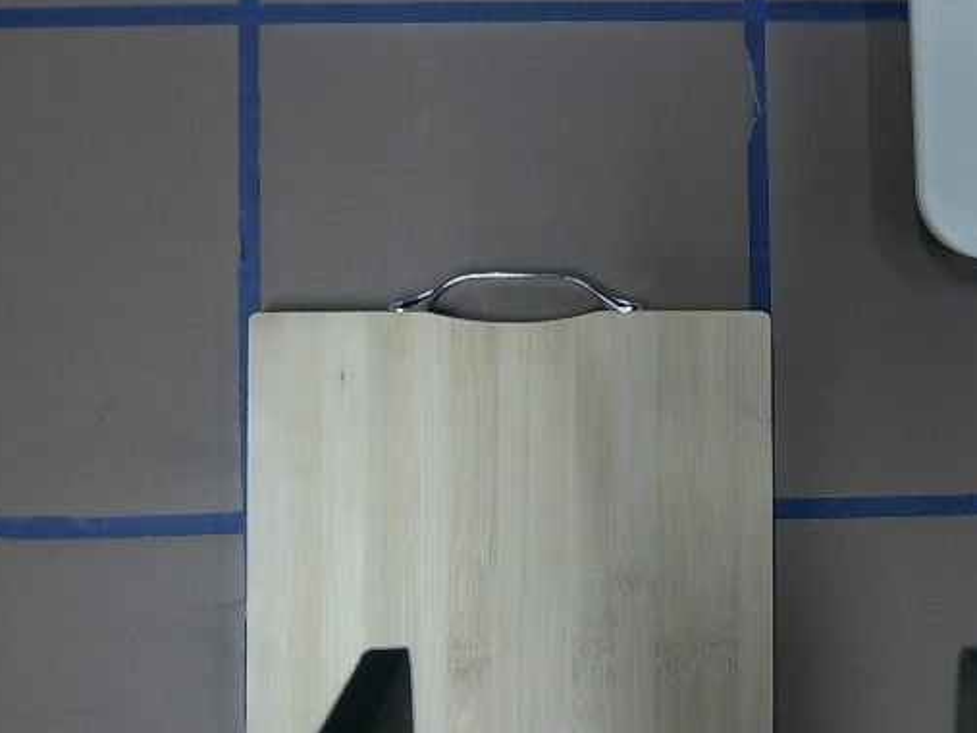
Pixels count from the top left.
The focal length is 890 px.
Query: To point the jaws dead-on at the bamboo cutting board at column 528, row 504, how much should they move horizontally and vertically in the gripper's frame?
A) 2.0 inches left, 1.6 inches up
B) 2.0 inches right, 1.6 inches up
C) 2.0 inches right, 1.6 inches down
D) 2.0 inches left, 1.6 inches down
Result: D) 2.0 inches left, 1.6 inches down
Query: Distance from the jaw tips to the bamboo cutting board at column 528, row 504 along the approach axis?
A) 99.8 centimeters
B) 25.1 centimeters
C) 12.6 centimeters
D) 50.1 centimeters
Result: B) 25.1 centimeters
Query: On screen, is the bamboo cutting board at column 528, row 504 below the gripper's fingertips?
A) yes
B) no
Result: B) no
